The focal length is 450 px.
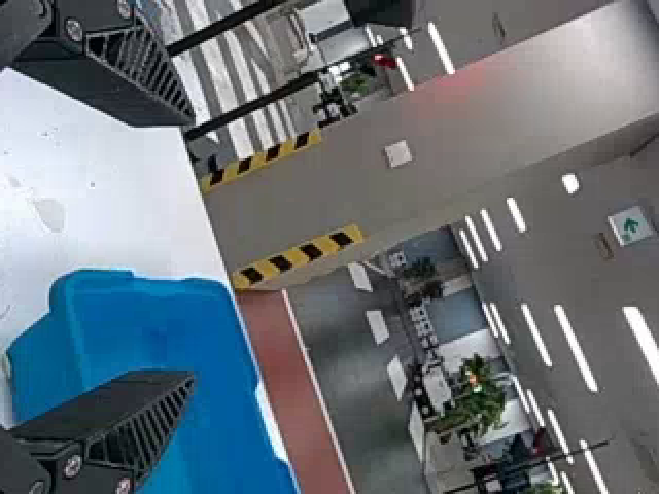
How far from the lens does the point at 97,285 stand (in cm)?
31.9

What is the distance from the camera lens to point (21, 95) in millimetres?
431

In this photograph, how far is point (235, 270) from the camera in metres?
2.648

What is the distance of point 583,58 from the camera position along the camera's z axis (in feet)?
7.643

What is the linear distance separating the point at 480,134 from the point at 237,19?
4.471ft

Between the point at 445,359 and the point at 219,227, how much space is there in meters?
6.865

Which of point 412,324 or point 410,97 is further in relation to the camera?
point 412,324

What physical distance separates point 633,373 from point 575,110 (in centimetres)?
342.9

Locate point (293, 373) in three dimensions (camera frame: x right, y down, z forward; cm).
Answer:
(-24.5, 87.9, 312.3)

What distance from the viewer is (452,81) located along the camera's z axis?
2.495 metres

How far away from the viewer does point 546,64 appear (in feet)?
7.790

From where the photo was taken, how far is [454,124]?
245.4cm

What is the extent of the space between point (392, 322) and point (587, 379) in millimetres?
3536

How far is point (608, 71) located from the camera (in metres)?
2.288

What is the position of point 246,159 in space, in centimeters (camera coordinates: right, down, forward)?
(-49.9, -52.9, 273.7)

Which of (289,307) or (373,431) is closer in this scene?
(289,307)

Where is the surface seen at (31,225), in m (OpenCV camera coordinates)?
(-0.245, -0.018, 0.383)

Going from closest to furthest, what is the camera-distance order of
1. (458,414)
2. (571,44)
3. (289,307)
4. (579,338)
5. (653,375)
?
(571,44)
(289,307)
(653,375)
(579,338)
(458,414)

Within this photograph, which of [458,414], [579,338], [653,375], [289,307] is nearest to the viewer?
[289,307]

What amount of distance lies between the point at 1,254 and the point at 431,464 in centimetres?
797.7

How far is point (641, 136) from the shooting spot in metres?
2.535

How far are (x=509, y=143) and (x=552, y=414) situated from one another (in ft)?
22.435
